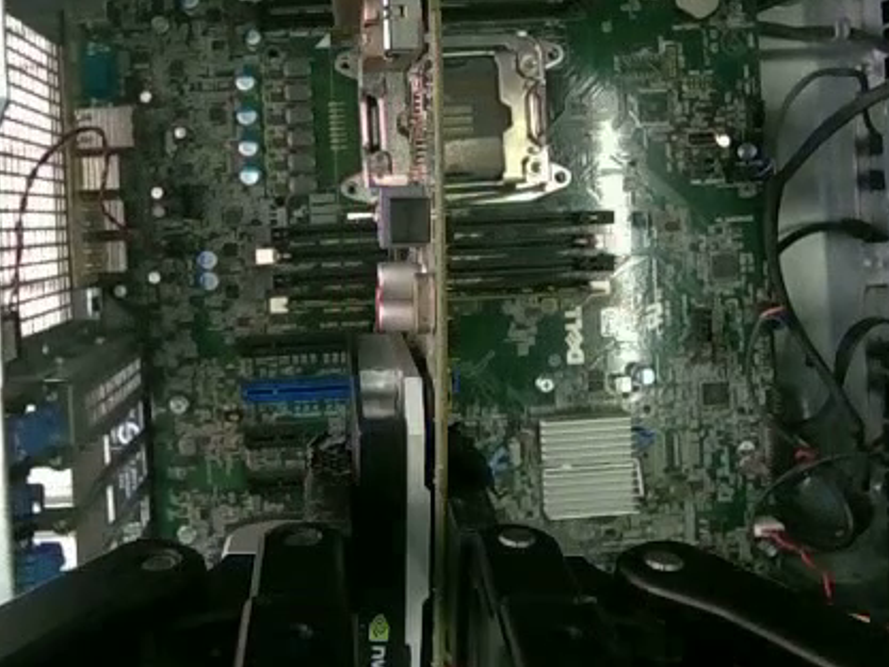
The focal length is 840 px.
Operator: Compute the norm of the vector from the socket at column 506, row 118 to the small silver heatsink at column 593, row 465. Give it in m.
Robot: Roughly 0.164 m in a straight line.
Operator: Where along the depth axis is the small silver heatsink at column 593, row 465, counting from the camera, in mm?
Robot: About 383 mm.
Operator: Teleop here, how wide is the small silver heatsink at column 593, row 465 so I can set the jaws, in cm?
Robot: Around 4.5 cm, I'd say.
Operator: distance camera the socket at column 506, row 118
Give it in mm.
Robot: Looks like 381 mm.
